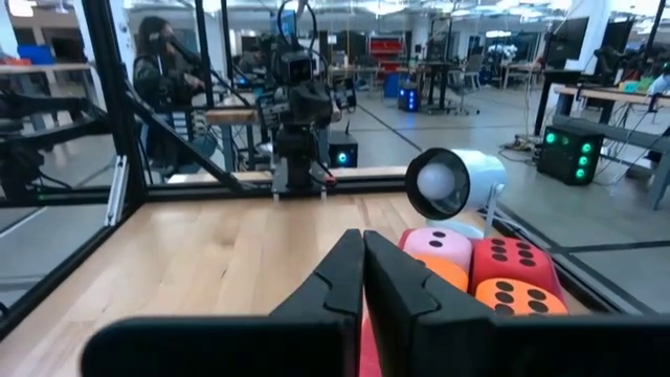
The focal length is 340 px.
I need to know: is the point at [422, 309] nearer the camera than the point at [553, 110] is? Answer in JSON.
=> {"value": true}
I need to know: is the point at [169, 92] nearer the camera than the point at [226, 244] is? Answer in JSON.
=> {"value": false}
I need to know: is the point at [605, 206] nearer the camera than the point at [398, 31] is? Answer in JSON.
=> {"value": true}
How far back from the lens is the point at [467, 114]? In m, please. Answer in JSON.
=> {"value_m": 5.16}
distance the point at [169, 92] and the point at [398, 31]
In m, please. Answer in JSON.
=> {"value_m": 4.05}
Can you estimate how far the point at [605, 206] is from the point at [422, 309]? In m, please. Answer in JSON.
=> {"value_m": 3.29}
